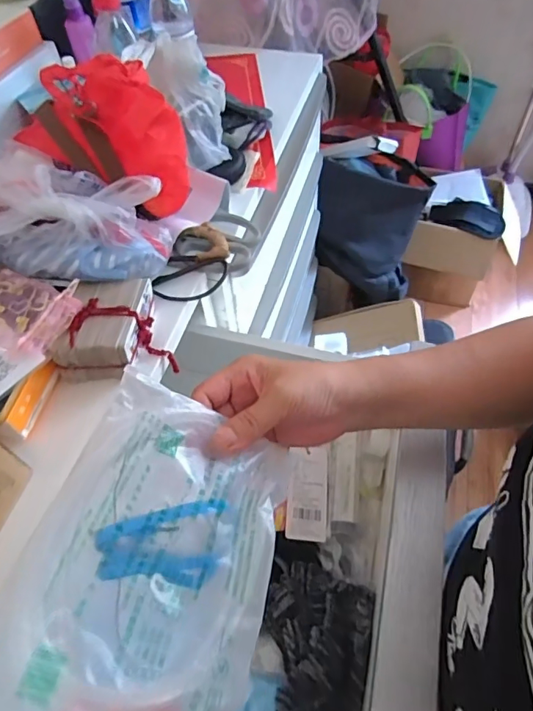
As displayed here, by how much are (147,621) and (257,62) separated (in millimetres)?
925

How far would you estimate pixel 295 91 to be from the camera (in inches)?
37.78

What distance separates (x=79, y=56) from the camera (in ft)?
1.963

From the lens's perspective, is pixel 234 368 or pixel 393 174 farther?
pixel 393 174

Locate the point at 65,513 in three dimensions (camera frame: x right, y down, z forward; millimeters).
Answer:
(-108, 81, 282)

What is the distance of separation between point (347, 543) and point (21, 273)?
42.8 centimetres

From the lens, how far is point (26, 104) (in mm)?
561

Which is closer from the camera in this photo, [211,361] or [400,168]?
[211,361]

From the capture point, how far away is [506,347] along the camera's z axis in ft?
1.280

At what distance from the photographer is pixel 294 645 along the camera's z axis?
44.6cm

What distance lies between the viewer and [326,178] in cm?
113.2

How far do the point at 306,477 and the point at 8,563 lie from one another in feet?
0.974

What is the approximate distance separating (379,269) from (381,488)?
2.836ft

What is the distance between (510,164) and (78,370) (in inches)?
69.12

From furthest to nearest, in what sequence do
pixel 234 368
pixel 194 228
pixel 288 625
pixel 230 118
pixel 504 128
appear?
pixel 504 128 → pixel 230 118 → pixel 194 228 → pixel 288 625 → pixel 234 368

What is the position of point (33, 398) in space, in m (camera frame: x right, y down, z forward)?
(-0.206, 0.032, 0.447)

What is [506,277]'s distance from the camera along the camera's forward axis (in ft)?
5.786

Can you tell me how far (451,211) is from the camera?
146.7cm

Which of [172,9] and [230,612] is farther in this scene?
[172,9]

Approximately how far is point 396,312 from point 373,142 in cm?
45.2

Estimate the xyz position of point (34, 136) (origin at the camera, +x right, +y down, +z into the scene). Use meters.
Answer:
(-0.241, -0.234, 0.485)

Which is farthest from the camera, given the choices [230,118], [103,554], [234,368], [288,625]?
[230,118]

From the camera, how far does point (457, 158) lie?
170.8 centimetres
